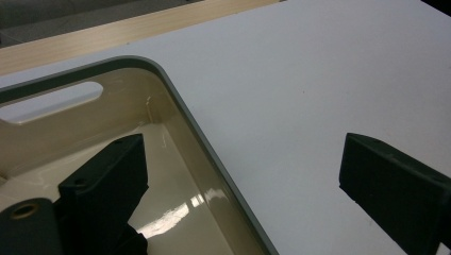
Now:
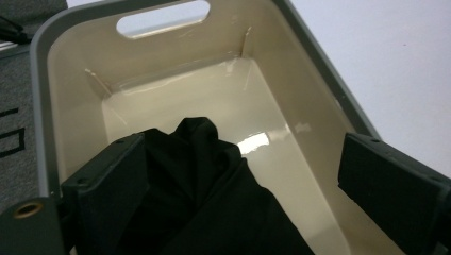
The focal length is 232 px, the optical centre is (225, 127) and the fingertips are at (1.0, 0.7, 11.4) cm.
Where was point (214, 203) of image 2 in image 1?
out of view
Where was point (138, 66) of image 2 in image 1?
[37, 147]
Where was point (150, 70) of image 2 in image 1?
[54, 149]
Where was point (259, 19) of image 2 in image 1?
[152, 90]
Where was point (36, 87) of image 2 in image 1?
out of view
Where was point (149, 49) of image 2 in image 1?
[44, 130]
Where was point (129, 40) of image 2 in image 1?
[14, 126]
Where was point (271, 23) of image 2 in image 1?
[161, 94]
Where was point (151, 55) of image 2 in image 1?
[49, 135]
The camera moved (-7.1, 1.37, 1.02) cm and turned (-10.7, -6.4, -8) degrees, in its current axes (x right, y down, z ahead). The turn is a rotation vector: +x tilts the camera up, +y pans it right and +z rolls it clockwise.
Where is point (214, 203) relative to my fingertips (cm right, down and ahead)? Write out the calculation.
Match in image 1: out of view, so can't triangulate
Depth by eye ≈ 14.8 cm
Right of the camera = (x − centre x) × depth / focal length = (214 − 225) × 14.8 / 232 = -0.7 cm
Down from the camera = (y − centre y) × depth / focal length = (203 − 127) × 14.8 / 232 = 4.8 cm
From the fingertips = (right, down, depth) − fingertips = (-0.7, 4.8, 14.8) − (1.0, 0.7, 11.4) = (-1.7, 4.1, 3.4) cm
Between the fingers? no
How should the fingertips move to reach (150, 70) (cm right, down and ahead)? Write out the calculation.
Match in image 1: (54, 149)
Lens distortion: small
Corrected for the turn = (54, 149) rotated by (10.7, 6.4, 8) degrees = (91, 85)
Shift in x = 91 − 150 = -59 px
Pixels from centre = 91 − 225 = -134 px
Depth = (focal length × move right − pixels from centre × move ahead) / shift = (232 × (-7.1) − (-134) × 1.02) / (-59) = (-1647.2 − (-136.68)) / (-59) = -1510.52 / (-59) = 25.6 cm
Right of the camera = (x − centre x) × depth / focal length = (150 − 225) × 25.6 / 232 = -8.3 cm
Down from the camera = (y − centre y) × depth / focal length = (70 − 127) × 25.6 / 232 = -6.3 cm
From the fingertips = (right, down, depth) − fingertips = (-8.3, -6.3, 25.6) − (1.0, 0.7, 11.4) = (-9.3, -7.0, 14.2) cm
Between the fingers? no
